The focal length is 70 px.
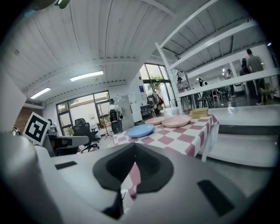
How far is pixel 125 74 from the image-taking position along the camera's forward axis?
3120mm

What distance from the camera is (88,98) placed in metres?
3.203

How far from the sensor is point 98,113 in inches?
134.24

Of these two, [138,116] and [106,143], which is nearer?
[106,143]

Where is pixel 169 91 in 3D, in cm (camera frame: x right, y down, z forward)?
(306.8, -188.2, 559.4)

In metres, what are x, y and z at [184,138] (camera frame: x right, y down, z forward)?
(0.243, 0.135, 0.282)

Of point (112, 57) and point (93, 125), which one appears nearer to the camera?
point (112, 57)

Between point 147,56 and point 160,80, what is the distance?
4.051 metres

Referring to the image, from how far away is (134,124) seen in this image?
3622 millimetres

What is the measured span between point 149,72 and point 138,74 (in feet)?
4.085

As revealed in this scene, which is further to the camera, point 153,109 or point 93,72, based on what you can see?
point 153,109

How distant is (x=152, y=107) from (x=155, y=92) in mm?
1358

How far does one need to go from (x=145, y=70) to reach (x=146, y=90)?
1.846m

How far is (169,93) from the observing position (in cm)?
554.2

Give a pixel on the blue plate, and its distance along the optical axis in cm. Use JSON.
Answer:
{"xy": [140, 130], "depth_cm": 58.7}

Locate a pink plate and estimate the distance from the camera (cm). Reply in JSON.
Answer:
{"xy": [176, 121], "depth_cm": 55.7}

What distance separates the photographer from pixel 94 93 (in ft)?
10.803

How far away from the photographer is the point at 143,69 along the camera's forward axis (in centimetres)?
477.6

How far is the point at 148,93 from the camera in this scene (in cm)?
471.3
